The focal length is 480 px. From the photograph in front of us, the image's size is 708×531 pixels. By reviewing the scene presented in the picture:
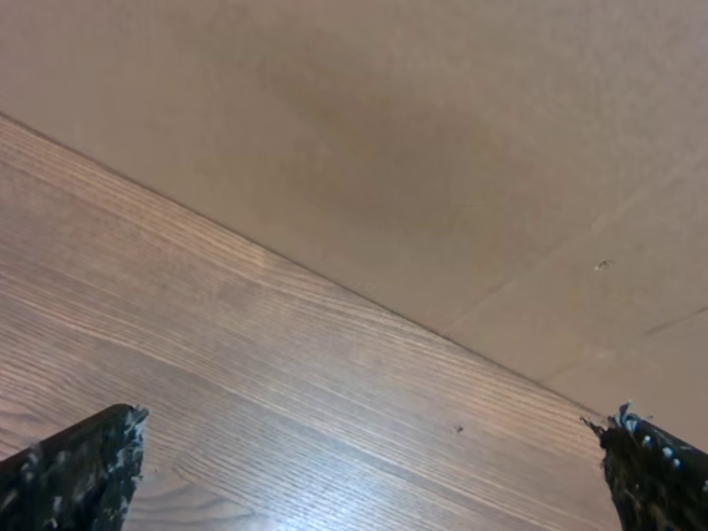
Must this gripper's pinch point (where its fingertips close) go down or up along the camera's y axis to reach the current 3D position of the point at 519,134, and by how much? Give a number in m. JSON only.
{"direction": "up", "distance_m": 0.126}

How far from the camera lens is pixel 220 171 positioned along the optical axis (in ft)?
1.632

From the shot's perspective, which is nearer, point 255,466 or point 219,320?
point 255,466

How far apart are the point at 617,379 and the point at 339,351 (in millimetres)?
318

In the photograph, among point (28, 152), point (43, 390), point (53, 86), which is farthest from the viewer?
point (28, 152)

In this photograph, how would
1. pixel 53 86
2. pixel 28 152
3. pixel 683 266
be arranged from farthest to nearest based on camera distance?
pixel 28 152 > pixel 53 86 > pixel 683 266

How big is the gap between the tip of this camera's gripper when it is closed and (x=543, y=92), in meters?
0.279

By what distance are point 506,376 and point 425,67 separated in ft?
1.352

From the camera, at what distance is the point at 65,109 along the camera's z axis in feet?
1.684

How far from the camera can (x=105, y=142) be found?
0.533m

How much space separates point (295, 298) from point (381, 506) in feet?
0.787

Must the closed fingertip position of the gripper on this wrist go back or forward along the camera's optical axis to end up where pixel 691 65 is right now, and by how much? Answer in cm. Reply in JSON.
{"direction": "forward", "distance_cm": 16.1}

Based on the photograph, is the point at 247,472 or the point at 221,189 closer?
the point at 247,472

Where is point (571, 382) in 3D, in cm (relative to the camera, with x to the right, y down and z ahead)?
(26.7, 14.4, 57.0)

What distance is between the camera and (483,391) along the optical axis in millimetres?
574

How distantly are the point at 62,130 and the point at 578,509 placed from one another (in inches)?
28.69

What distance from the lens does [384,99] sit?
355 millimetres

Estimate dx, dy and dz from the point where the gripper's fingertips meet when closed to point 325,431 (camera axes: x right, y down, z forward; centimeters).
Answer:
(-3.4, 14.0, 40.8)

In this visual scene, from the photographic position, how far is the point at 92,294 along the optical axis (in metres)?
0.500

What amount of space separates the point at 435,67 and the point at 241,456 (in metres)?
0.389

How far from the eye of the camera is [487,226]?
41.6 centimetres

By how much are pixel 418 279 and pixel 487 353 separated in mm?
153

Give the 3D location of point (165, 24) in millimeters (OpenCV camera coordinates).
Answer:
(-146, -188, 379)

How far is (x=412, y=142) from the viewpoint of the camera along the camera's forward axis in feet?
1.233

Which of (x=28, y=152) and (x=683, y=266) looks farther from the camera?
(x=28, y=152)

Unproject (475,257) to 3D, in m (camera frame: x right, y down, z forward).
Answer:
(0.117, -0.008, 0.455)

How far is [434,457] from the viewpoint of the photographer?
0.522m
